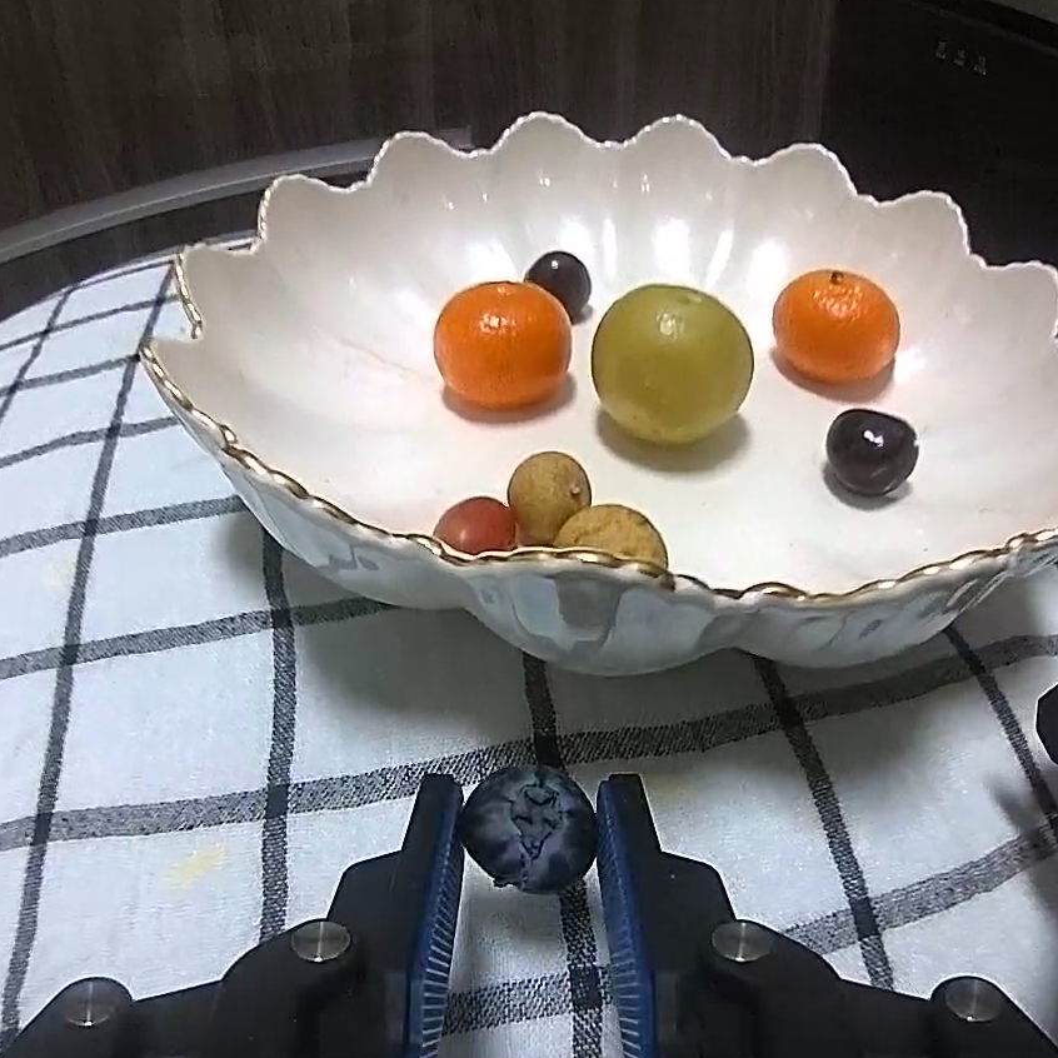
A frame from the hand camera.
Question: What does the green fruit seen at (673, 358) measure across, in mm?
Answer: 45 millimeters

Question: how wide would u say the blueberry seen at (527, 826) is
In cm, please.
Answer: 2.1 centimeters

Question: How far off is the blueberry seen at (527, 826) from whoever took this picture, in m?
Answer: 0.112 meters

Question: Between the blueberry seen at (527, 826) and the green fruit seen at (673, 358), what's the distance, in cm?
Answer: 13.8 centimeters

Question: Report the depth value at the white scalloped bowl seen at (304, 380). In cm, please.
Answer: 22.8 centimeters

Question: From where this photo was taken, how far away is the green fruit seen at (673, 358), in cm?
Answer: 20.0 centimeters

